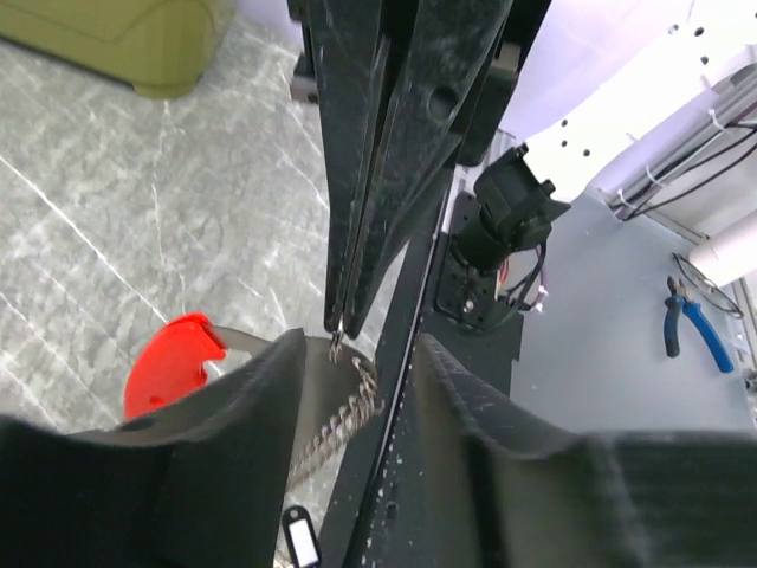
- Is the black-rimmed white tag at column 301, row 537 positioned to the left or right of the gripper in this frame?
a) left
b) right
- a) left
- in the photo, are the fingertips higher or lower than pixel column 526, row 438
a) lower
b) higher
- b) higher
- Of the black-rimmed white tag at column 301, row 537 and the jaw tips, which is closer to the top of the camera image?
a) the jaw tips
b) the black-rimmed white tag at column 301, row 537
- a) the jaw tips
